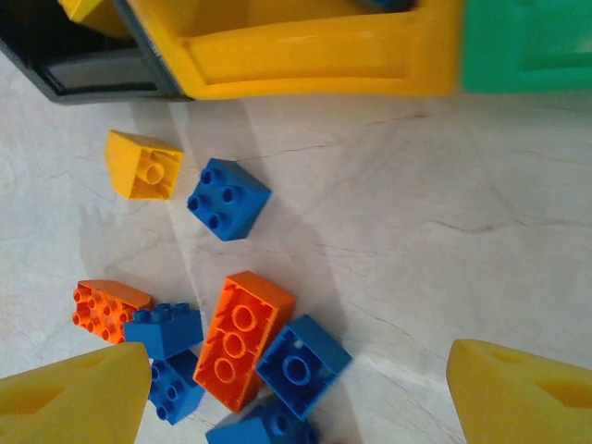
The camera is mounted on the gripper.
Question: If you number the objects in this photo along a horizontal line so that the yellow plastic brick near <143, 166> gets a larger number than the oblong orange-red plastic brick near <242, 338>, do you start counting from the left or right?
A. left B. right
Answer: B.

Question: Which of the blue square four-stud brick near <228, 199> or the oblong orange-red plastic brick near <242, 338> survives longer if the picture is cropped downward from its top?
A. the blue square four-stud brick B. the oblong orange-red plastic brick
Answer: B.

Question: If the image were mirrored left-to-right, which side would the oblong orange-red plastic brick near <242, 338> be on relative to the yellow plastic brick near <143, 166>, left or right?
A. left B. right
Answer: A.

